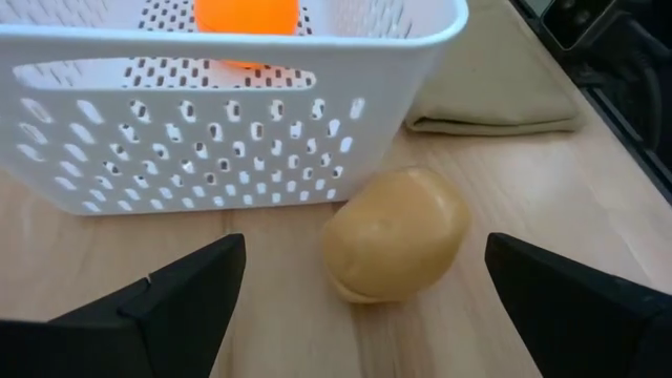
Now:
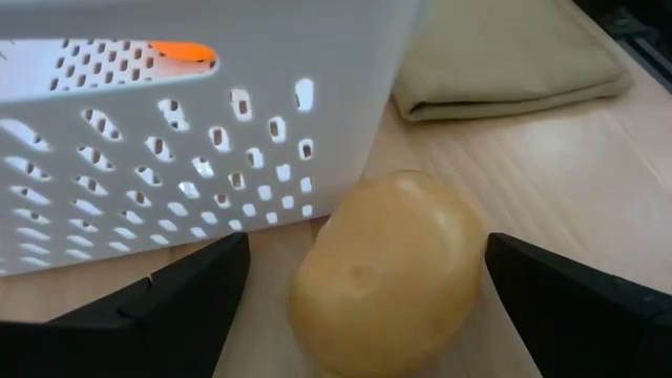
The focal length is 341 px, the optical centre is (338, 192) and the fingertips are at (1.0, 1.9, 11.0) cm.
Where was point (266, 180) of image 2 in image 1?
[311, 164]
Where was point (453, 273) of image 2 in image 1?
[445, 238]
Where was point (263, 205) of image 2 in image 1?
[302, 184]
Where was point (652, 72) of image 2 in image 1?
[602, 116]
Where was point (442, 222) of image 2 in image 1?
[441, 204]
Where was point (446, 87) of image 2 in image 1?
[444, 108]
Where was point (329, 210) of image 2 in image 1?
[346, 196]
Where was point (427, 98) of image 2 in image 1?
[428, 114]
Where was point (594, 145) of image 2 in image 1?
[551, 166]
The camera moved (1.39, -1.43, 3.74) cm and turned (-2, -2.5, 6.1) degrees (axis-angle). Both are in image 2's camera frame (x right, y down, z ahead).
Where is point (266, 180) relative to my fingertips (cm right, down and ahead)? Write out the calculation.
Same point in image 1: (311, 164)
Lens distortion: small
Corrected for the turn = (311, 164) rotated by (2, 2.5, -6.1) degrees = (322, 154)
Disparity in x = 322 - 266 = 56 px
Pixels from centre = 322 - 338 = -16 px
Depth = (focal length * move right - pixels from centre * move ahead) / disparity = (341 * 1.39 - (-16) * 3.74) / 56 = (473.99 - (-59.84)) / 56 = 533.83 / 56 = 9.5 cm
Right of the camera = (x - centre x) * depth / focal length = (266 - 338) * 9.5 / 341 = -2.0 cm
Down from the camera = (y - centre y) * depth / focal length = (180 - 192) * 9.5 / 341 = -0.3 cm
Offset = (right, down, depth) - fingertips = (-2.0, -0.3, 9.5) - (1.0, 1.9, 11.0) = (-3.0, -2.2, -1.5) cm
Between the fingers? no
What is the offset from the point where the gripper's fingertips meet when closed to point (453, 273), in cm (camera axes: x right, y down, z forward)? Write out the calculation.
Same point in image 1: (445, 238)
Lens distortion: small
Corrected for the turn = (445, 238) rotated by (2, 2.5, -6.1) degrees = (465, 214)
Disparity in y = 214 - 273 = -59 px
Pixels from centre = 214 - 192 = 22 px
Depth = (focal length * move down - pixels from centre * move ahead) / disparity = (341 * (-1.43) - 22 * 3.74) / (-59) = (-487.63 - 82.28) / (-59) = -569.91 / (-59) = 9.7 cm
Right of the camera = (x - centre x) * depth / focal length = (453 - 338) * 9.7 / 341 = 3.3 cm
Down from the camera = (y - centre y) * depth / focal length = (273 - 192) * 9.7 / 341 = 2.3 cm
Offset = (right, down, depth) - fingertips = (3.3, 2.3, 9.7) - (1.0, 1.9, 11.0) = (2.3, 0.4, -1.3) cm
Between the fingers? maybe
